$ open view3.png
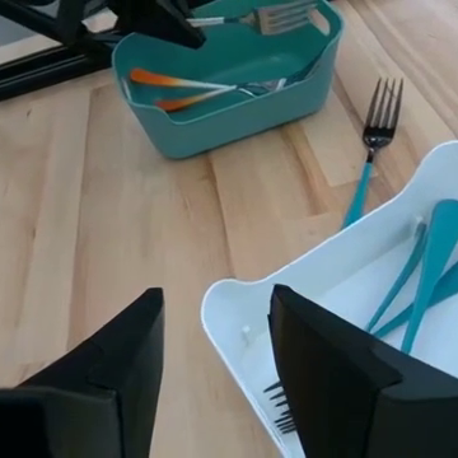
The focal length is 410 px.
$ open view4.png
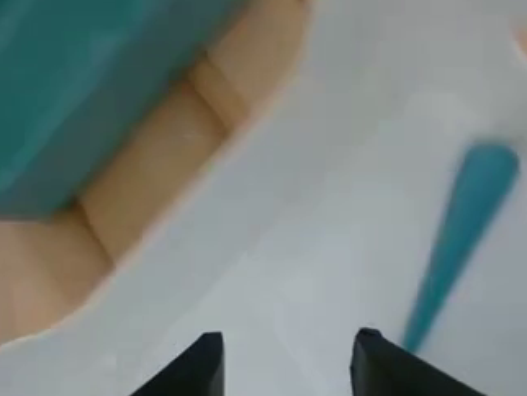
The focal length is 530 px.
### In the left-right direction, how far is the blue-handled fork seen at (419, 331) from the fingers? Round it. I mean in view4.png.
Right by 2 in

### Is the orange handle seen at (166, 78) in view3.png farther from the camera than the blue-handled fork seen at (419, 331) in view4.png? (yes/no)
Yes

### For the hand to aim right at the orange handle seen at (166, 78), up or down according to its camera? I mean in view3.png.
Up

